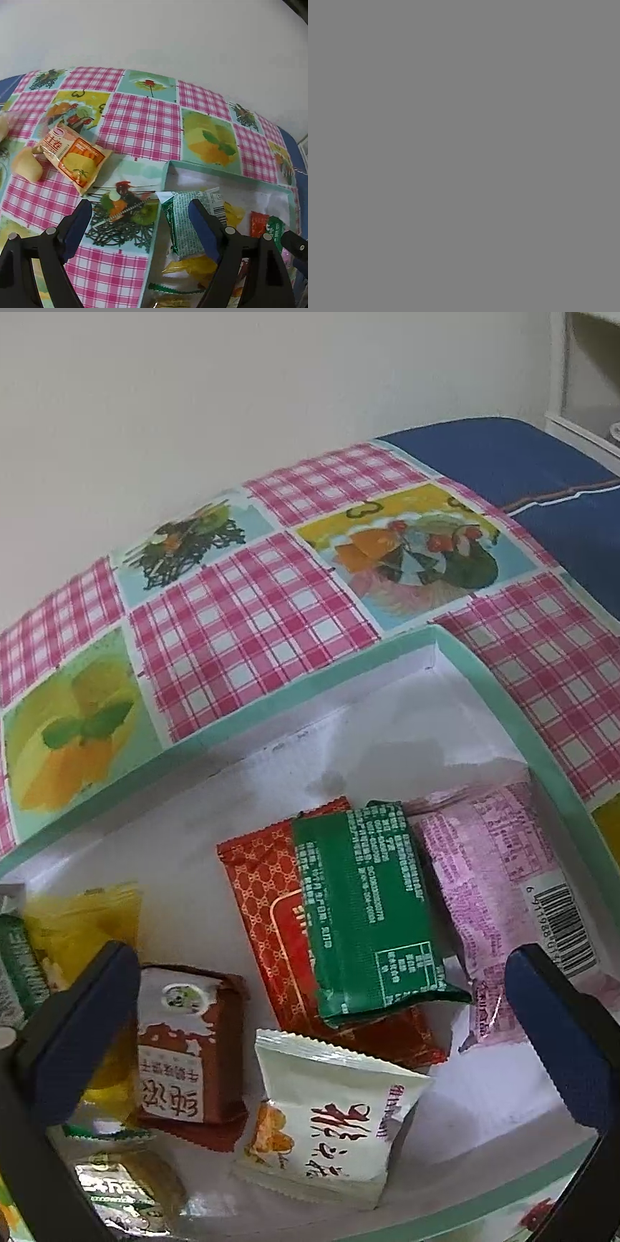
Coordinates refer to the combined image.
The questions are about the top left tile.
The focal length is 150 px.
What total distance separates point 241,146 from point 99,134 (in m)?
0.257

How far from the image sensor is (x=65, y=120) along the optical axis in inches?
7.98

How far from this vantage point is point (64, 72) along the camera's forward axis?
0.259 m

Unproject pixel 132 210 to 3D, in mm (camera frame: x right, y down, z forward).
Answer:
(-24, 67, 161)

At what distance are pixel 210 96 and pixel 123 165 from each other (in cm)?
25.6

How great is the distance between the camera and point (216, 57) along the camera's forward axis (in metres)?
0.253

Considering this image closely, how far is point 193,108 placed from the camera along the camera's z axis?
0.269 metres

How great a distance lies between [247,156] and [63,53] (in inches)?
18.70

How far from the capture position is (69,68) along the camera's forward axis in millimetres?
269

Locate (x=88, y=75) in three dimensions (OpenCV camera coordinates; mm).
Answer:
(-137, -174, 262)

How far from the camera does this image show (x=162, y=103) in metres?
0.259

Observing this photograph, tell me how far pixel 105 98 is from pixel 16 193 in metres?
0.215

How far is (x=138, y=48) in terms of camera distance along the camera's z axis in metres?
0.255

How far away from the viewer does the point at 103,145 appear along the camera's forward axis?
19.6 centimetres

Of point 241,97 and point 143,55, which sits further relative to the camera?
point 241,97

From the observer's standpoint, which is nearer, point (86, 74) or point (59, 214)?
point (59, 214)
